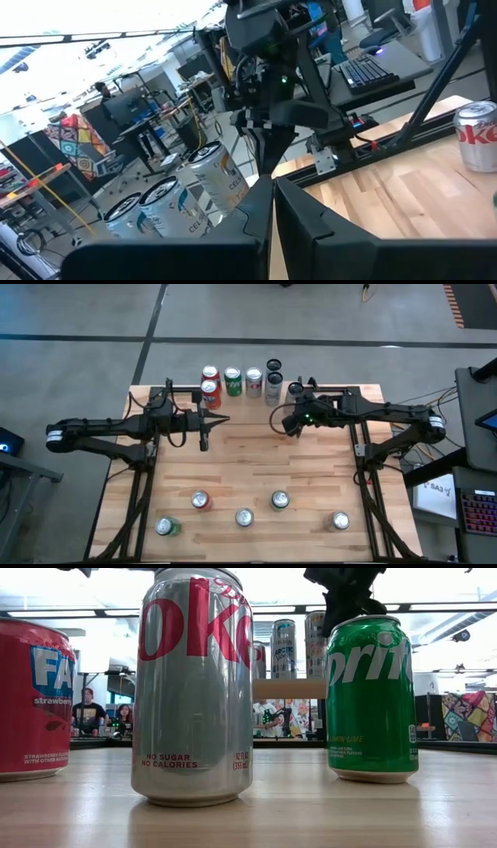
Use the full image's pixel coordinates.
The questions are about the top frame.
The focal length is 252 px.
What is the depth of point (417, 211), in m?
0.460
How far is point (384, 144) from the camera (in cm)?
66.4
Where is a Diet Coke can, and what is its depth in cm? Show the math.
Location: (477, 134)
Edge pixels: (475, 101), (475, 171)
Apparent size = 171 - 101 = 70 px
True size: about 13.0 cm
Depth = focal length * true size / apparent size = 252 * 13.0 / 70 = 46.8 cm
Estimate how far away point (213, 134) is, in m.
4.517
